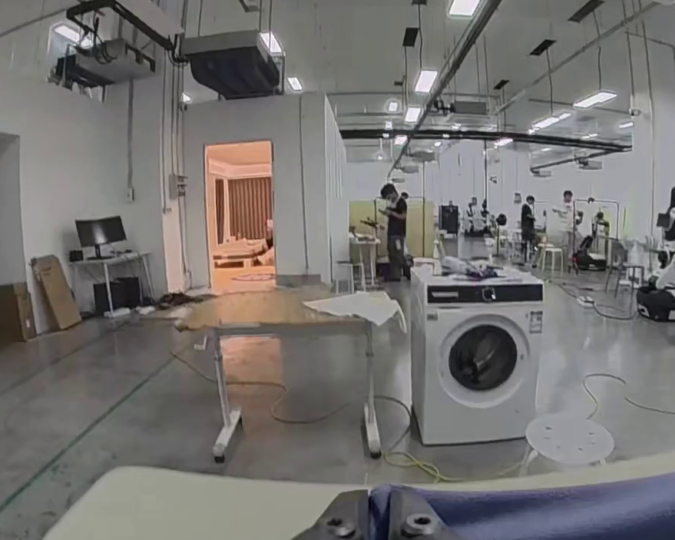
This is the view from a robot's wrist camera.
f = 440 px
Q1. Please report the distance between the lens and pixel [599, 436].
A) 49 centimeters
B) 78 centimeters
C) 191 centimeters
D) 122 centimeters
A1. D

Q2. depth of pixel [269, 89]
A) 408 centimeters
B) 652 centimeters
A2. B

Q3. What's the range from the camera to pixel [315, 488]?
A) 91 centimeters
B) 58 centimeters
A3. A

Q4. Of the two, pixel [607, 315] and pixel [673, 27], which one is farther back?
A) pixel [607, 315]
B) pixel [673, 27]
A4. B

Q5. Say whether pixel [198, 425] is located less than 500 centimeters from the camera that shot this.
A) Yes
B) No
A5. A

